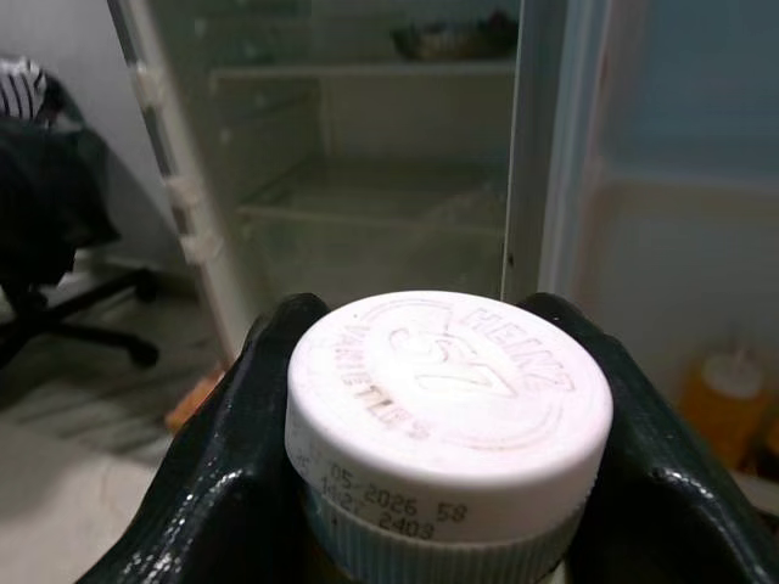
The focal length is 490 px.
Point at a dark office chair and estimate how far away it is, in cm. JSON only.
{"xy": [48, 242], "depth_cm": 88.4}
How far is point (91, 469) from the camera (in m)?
0.925
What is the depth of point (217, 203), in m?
0.646
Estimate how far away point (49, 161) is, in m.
0.887
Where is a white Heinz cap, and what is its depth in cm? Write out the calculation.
Location: (447, 391)
Edges: (285, 437), (607, 437)
Size in pixels = 607 - 285 = 322 px
Actual size ≈ 3.8 cm
Distance = focal length × actual size / size in pixels = 490 × 3.8 / 322 = 5.8 cm
